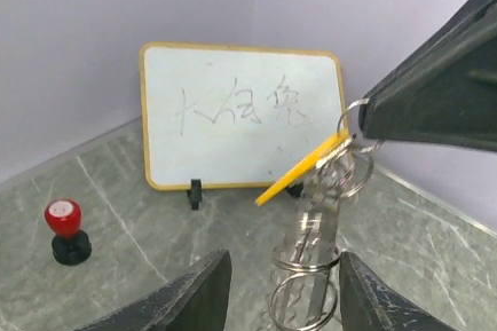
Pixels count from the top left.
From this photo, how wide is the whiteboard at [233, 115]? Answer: 287 mm
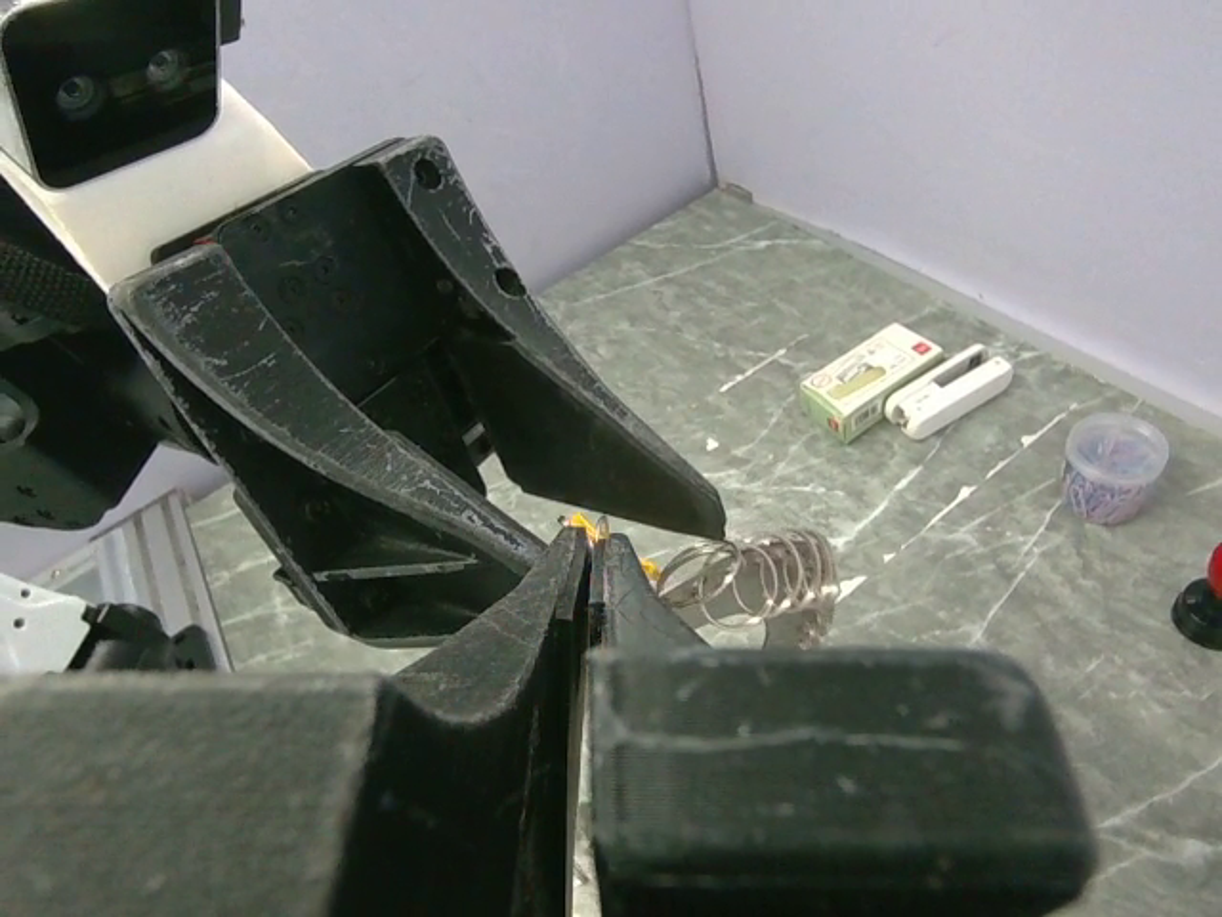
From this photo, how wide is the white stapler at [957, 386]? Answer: 43 mm
